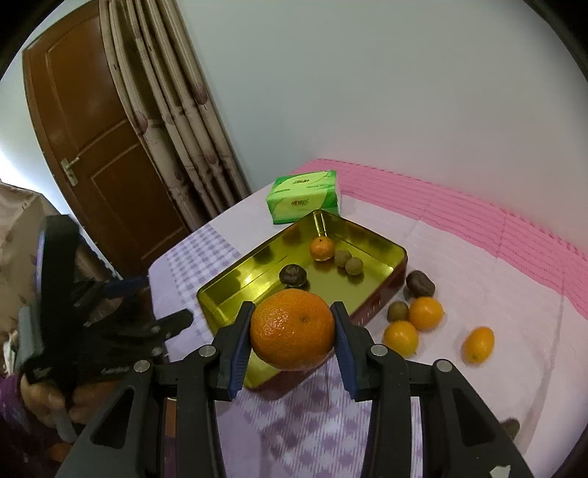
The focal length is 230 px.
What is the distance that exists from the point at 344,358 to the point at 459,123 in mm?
450

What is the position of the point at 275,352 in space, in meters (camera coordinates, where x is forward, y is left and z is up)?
(0.091, 0.008, -0.044)

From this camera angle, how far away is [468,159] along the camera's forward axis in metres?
0.31

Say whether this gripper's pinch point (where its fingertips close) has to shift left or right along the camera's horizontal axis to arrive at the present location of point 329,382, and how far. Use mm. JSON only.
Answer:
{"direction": "right", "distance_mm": 38}

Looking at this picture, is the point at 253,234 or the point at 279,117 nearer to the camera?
the point at 253,234

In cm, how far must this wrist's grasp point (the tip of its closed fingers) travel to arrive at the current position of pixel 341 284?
18.4

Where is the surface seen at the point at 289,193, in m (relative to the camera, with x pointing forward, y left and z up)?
(0.407, 0.006, 0.104)

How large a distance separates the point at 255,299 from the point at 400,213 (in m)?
0.29

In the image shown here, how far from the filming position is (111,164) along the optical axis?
89.0 centimetres

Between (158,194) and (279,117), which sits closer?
(279,117)

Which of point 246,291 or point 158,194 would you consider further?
point 158,194

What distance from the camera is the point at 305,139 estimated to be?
2.212 feet

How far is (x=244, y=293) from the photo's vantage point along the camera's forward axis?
33.4cm

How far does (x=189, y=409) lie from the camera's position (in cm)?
4.8

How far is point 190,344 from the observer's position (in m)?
0.29

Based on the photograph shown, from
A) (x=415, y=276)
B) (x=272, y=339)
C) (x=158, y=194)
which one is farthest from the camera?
(x=158, y=194)

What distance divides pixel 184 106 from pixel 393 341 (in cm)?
125.5

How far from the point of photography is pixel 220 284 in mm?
316

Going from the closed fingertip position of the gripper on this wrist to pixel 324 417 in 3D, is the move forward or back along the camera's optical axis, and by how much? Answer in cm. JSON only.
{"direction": "forward", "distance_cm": 5.0}

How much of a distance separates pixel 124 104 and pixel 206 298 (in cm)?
111.1

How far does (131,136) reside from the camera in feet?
2.93

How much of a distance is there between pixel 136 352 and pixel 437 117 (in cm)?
54.7

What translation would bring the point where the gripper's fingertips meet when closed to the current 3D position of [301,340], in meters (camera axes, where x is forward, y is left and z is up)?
(-0.037, -0.003, -0.002)

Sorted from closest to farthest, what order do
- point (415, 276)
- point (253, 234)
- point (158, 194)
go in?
point (415, 276)
point (253, 234)
point (158, 194)

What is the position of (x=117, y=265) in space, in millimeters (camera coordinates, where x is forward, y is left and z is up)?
(1119, 1110, -100)

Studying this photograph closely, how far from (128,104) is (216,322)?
1.15 metres

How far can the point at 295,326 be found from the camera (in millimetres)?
94
